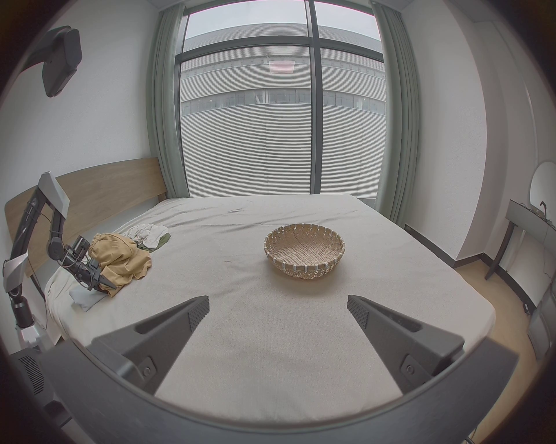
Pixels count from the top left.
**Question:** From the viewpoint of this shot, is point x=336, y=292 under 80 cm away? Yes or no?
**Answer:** yes

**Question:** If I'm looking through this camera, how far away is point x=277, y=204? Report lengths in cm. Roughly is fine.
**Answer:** 113 cm

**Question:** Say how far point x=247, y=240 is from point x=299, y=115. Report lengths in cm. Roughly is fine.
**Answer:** 132 cm

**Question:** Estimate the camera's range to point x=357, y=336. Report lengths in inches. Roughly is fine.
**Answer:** 10 in

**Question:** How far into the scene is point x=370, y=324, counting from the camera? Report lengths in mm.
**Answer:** 67 mm

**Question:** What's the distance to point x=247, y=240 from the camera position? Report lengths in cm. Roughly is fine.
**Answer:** 66 cm

